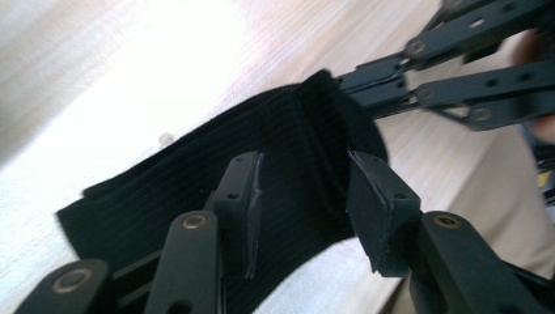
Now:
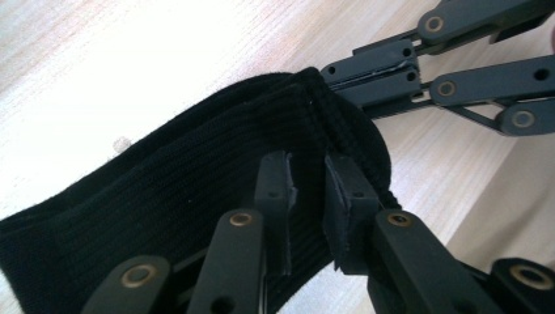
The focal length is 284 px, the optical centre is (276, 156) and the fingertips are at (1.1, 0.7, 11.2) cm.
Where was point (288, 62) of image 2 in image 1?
[299, 77]
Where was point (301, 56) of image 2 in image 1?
[310, 72]
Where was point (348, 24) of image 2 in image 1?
[347, 49]
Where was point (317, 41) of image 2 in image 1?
[322, 61]
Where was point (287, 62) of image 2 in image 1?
[298, 77]
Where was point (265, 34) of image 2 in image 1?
[280, 55]
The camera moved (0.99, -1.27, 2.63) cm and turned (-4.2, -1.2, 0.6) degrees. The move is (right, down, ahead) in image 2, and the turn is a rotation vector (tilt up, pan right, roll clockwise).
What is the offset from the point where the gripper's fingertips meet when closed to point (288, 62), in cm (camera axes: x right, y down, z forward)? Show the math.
Match in image 1: (299, 77)
Lens distortion: small
Corrected for the turn = (299, 77) rotated by (4.2, 1.2, -0.6) degrees = (305, 54)
Disparity in x = 305 - 288 = 17 px
Pixels from centre = 305 - 276 = 29 px
Depth = (focal length · move right - pixels from centre · move ahead) / disparity = (284 · 0.99 - 29 · 2.63) / 17 = (281.16 - 76.27) / 17 = 204.89 / 17 = 12.1 cm
Right of the camera = (x - centre x) · depth / focal length = (288 - 276) · 12.1 / 284 = 0.5 cm
Down from the camera = (y - centre y) · depth / focal length = (62 - 156) · 12.1 / 284 = -4.0 cm
From the fingertips = (right, down, depth) - fingertips = (0.5, -4.0, 12.1) - (1.1, 0.7, 11.2) = (-0.6, -4.7, 0.9) cm
If I closed now, would that point be between the fingertips? no
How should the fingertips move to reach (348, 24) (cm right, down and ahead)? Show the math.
Match in image 1: (347, 49)
Lens distortion: small
Corrected for the turn = (347, 49) rotated by (4.2, 1.2, -0.6) degrees = (354, 23)
Disparity in x = 354 - 348 = 6 px, too small to triangulate
Estimated depth ≈ 13.8 cm
Right of the camera = (x - centre x) · depth / focal length = (348 - 276) · 13.8 / 284 = 3.5 cm
Down from the camera = (y - centre y) · depth / focal length = (24 - 156) · 13.8 / 284 = -6.4 cm
From the fingertips = (right, down, depth) - fingertips = (3.5, -6.4, 13.8) - (1.1, 0.7, 11.2) = (2.4, -7.1, 2.6) cm
If I closed now, would that point be between the fingertips? no
